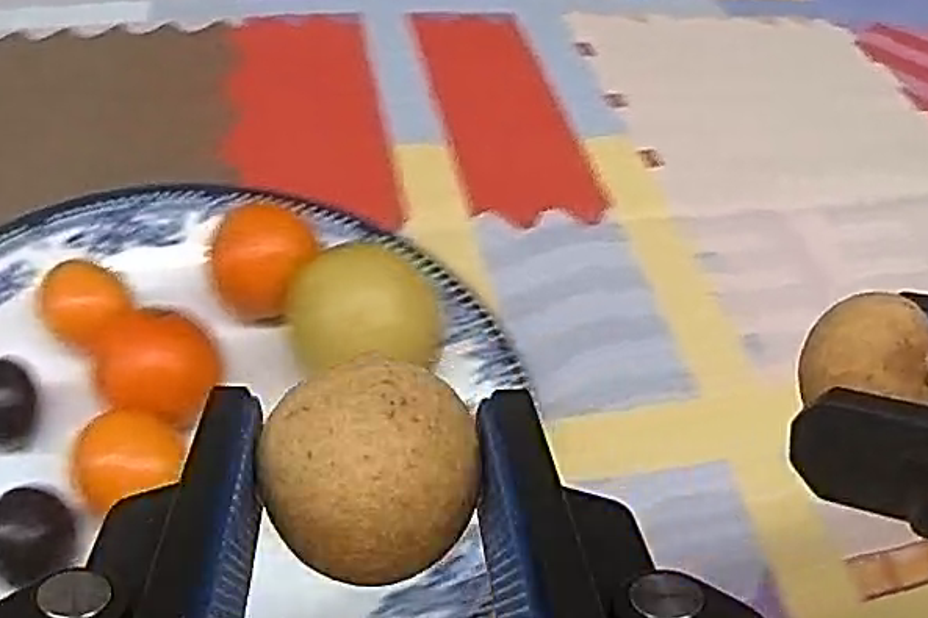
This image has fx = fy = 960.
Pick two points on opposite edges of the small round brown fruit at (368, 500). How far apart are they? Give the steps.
Actual size ~ 2.8 cm
Edges: (368, 355), (368, 585)
Size in the image = 585 - 355 = 230 px
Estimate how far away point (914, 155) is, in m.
0.43
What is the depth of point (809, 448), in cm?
13.5
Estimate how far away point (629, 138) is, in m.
0.43
